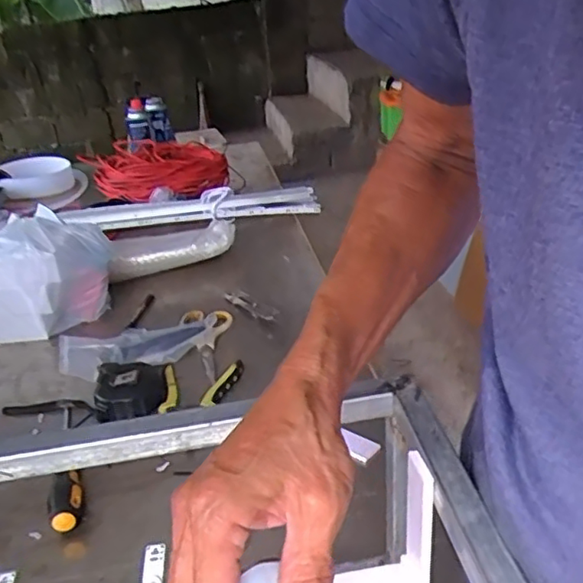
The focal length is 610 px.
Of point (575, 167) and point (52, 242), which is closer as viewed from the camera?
point (575, 167)

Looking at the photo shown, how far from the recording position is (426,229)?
1.307 ft

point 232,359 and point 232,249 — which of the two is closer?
point 232,359

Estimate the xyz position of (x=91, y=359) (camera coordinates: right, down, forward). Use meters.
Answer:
(-0.262, 0.090, 0.793)

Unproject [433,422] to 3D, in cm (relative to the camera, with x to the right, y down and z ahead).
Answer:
(9.1, 8.4, 38.6)

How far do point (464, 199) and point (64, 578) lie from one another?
47.3 cm

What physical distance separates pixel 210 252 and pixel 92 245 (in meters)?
0.205

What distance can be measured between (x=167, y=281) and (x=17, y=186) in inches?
21.41

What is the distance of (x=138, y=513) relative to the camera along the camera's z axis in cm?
59.6

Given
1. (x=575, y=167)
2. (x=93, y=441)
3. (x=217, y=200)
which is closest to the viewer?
(x=575, y=167)

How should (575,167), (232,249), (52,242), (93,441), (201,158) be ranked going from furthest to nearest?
1. (201,158)
2. (232,249)
3. (52,242)
4. (93,441)
5. (575,167)

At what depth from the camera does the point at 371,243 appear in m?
0.379

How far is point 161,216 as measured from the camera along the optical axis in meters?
1.245

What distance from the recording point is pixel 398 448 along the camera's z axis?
1.426 feet

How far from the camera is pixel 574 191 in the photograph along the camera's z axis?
0.209 metres

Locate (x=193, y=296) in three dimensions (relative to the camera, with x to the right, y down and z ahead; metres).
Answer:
(-0.166, 0.008, 1.025)

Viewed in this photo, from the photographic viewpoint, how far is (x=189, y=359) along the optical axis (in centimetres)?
81.1

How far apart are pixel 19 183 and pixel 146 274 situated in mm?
525

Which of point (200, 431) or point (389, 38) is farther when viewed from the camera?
point (200, 431)

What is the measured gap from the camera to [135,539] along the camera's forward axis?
1.883 feet

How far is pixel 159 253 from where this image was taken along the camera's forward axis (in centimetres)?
103.7

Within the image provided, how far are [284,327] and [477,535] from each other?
60.9 centimetres

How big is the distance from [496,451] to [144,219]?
3.411 feet
